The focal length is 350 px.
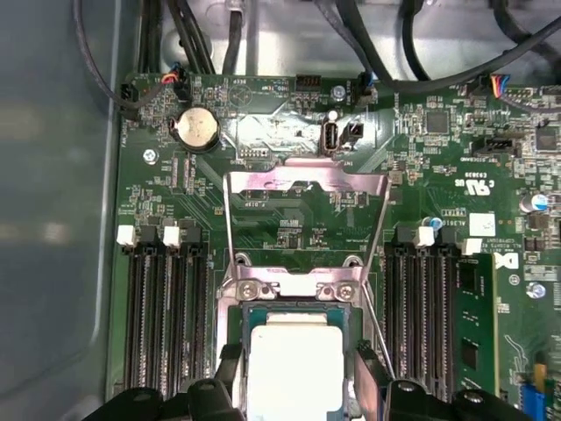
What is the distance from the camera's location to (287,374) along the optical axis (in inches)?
6.13

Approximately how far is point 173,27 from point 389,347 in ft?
0.678

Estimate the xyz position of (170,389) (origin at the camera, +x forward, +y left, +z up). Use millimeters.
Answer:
(163, 51, -83)

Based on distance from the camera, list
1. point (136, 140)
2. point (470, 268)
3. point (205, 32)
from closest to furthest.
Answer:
point (470, 268) → point (136, 140) → point (205, 32)

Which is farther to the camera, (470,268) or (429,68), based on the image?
(429,68)

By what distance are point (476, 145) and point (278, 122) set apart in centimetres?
10.3

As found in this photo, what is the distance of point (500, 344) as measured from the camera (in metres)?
0.171

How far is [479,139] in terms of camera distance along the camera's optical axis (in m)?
0.179

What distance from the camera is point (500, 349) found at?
0.171 meters

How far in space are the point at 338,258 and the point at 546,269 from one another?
10.6 centimetres

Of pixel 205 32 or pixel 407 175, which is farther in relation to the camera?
pixel 205 32

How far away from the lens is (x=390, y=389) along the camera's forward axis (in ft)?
0.333

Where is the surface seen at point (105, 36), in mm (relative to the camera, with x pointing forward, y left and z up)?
(163, 82, 84)

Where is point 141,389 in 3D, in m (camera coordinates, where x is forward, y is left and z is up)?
(0.104, 0.041, -0.053)

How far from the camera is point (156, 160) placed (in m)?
0.175

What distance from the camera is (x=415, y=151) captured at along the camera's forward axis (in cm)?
17.8

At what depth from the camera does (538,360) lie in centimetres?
17.0

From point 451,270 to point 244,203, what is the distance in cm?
10.6

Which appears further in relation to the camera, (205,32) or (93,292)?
(205,32)

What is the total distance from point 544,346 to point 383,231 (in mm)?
98

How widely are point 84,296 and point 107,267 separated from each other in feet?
0.063

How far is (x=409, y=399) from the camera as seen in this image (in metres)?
0.096

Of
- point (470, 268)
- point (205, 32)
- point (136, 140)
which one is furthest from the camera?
point (205, 32)
